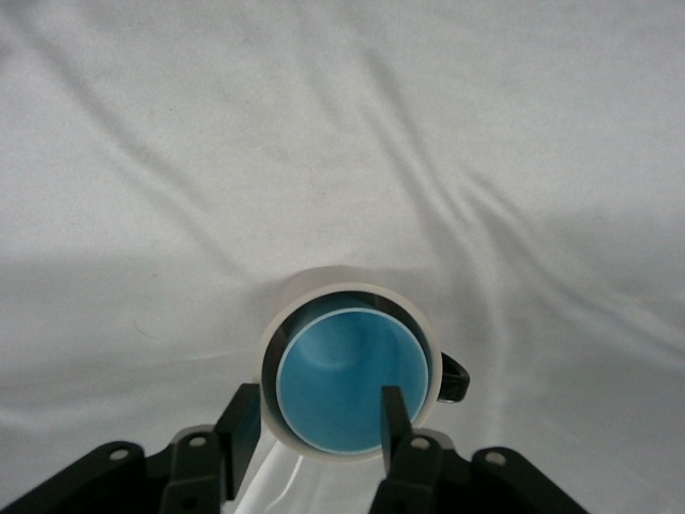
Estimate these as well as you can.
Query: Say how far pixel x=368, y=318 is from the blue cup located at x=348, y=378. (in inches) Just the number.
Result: 1.6
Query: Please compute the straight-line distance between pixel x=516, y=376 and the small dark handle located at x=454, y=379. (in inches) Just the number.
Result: 2.9
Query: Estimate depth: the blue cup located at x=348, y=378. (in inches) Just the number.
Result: 10.4
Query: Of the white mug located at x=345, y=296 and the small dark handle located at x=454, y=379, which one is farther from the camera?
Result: small dark handle
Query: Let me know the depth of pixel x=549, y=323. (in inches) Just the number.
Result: 12.2
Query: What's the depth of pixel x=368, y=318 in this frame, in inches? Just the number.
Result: 10.4
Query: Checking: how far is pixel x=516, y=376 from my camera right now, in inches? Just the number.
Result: 12.3
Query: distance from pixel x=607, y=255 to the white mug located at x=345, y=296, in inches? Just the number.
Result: 8.7
